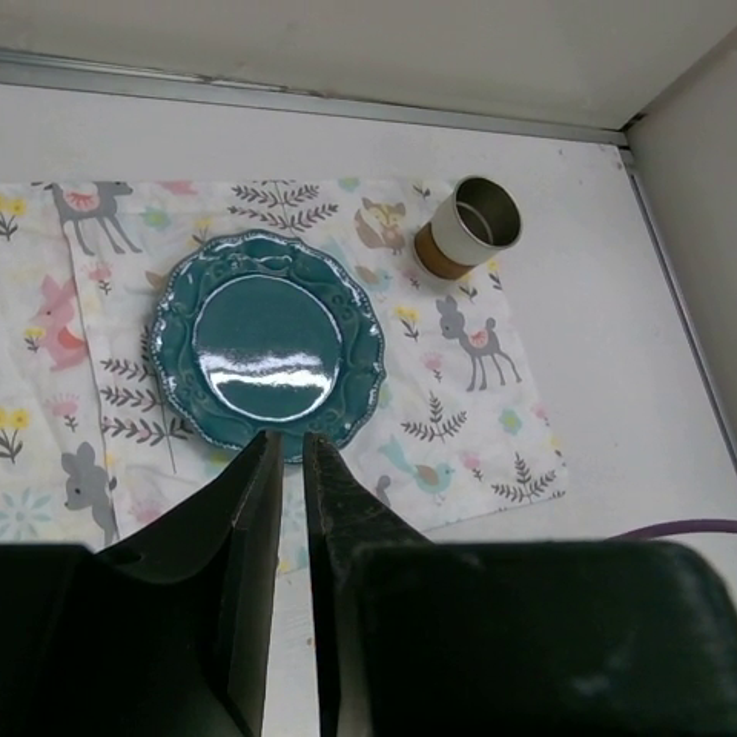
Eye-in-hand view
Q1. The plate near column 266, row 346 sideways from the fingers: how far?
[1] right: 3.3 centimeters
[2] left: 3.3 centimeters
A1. 2

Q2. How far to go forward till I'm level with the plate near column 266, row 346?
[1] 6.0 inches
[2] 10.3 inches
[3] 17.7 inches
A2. 2

